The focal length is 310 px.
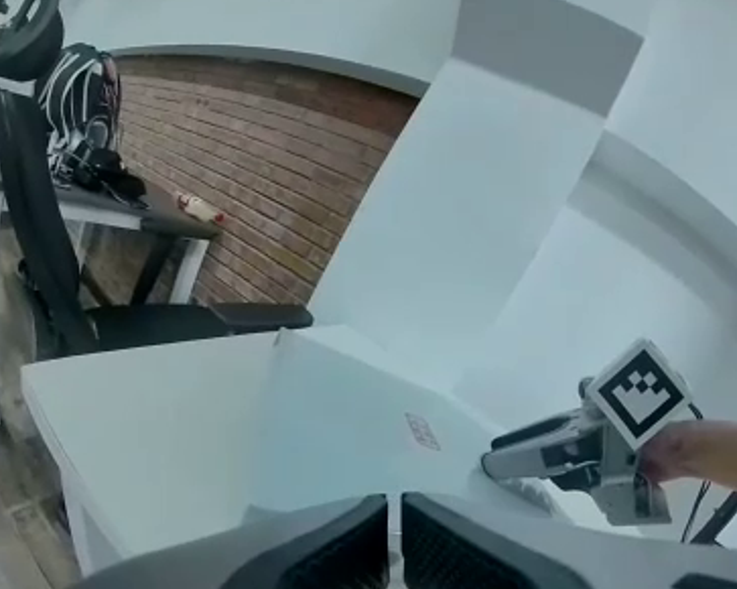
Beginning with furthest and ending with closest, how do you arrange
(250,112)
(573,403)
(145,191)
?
(250,112), (145,191), (573,403)

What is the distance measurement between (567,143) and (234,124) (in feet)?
3.91

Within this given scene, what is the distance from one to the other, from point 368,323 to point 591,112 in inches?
28.53

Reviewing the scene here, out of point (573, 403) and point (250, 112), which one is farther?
point (250, 112)

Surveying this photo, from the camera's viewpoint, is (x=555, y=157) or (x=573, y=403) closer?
(x=555, y=157)

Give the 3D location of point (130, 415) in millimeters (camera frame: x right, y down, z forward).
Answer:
(-178, 82, 185)

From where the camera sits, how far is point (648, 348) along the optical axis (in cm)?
17.8

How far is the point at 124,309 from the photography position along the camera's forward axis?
804 millimetres

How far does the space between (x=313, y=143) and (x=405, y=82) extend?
1.207ft

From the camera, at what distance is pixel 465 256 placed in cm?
64.9

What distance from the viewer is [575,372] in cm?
70.1

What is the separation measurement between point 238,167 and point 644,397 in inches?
52.47

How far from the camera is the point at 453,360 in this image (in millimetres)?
645

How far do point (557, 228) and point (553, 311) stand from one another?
0.23 metres

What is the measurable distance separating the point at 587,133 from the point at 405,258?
51.2 centimetres

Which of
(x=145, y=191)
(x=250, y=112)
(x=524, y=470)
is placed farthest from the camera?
(x=250, y=112)

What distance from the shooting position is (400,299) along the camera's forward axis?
0.69 metres

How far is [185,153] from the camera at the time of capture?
49.71 inches

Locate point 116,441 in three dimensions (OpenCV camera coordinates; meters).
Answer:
(-0.171, 0.090, 0.158)

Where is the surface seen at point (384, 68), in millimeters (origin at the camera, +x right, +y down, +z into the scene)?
(37, -655, 803)

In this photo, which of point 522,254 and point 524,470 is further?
point 522,254

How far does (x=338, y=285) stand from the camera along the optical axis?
753mm

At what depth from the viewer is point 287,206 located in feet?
3.44
